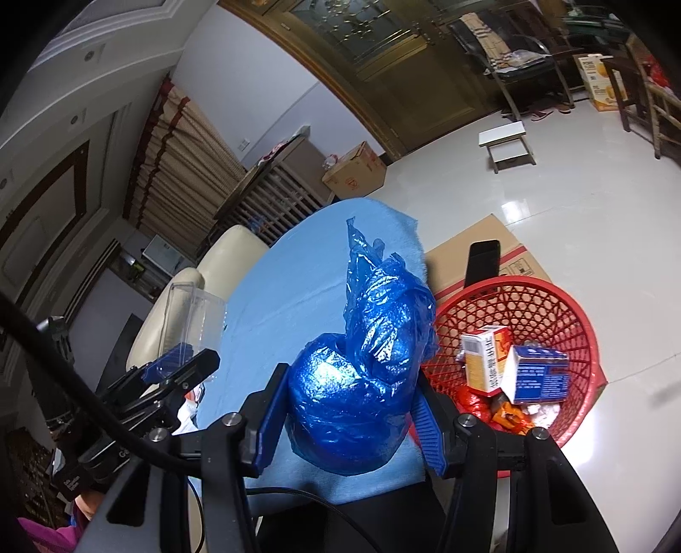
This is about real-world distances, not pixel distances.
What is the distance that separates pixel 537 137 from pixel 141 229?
546.0cm

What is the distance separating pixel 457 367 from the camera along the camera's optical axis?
359 millimetres

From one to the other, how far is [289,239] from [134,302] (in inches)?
162.15

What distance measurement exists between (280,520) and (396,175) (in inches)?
95.28

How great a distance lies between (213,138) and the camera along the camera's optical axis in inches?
90.13

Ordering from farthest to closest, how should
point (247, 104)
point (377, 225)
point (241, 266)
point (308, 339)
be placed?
point (247, 104), point (241, 266), point (377, 225), point (308, 339)

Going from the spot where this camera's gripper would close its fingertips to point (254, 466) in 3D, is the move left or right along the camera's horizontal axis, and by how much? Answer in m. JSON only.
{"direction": "left", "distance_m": 0.028}

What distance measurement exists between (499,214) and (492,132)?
54.3 centimetres

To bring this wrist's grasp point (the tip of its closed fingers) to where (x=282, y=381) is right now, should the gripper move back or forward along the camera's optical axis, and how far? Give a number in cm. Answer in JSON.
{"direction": "back", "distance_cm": 2.5}

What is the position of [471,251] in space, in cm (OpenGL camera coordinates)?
(26.7, 10.1, -49.8)

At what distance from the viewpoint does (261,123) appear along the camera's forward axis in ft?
7.207

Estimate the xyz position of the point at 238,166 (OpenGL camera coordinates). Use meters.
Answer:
(-1.249, 1.573, -2.620)

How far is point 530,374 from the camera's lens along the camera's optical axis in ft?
0.765

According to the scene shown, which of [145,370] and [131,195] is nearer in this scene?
[145,370]

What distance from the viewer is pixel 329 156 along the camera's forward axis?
232.5 cm

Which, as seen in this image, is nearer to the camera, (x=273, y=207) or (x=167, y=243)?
(x=273, y=207)

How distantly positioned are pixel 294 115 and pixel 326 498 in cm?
281.7

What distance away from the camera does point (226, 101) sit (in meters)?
1.978

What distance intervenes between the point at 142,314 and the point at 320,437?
4660 millimetres

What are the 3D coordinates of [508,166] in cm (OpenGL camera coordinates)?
(96.7, 78.8, -117.6)

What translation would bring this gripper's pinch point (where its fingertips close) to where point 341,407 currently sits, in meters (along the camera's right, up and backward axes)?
(-0.002, -0.005, 0.034)

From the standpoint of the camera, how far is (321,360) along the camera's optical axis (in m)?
0.104

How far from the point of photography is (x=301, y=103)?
6.518 feet

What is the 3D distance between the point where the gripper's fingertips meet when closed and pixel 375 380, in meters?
0.035

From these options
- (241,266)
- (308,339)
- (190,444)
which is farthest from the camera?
(241,266)

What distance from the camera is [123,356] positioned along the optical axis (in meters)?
2.894
